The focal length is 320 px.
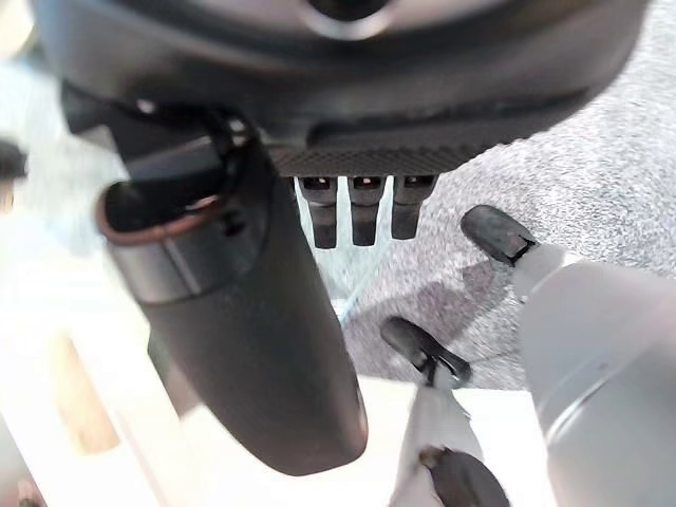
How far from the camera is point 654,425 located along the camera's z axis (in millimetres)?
162

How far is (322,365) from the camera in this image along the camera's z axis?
0.081m

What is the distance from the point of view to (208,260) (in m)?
0.055

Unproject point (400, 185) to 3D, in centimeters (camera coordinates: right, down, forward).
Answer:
(2.8, -3.4, 13.9)

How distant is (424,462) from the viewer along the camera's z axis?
1.009 ft

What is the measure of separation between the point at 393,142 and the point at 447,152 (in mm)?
23

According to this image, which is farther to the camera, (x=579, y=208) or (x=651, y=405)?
(x=579, y=208)

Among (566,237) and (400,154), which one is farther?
(566,237)

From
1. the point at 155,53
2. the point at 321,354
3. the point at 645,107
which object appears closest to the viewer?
the point at 155,53

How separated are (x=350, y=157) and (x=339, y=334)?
4.7 cm

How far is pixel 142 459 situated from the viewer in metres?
0.368

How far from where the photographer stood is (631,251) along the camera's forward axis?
52.7cm

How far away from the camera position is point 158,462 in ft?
1.262

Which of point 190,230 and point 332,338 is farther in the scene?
point 332,338

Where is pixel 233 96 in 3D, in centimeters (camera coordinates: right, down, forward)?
(-1.6, -2.7, 5.2)

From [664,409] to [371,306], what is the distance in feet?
1.741

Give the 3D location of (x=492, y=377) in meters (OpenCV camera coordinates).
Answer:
(0.303, 0.223, 0.619)

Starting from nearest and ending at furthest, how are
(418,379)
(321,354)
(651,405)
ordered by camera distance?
1. (321,354)
2. (651,405)
3. (418,379)

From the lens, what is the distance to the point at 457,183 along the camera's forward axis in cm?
58.9

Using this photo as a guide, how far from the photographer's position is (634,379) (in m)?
0.172

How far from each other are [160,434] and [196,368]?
0.434 metres

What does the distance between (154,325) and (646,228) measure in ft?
2.322
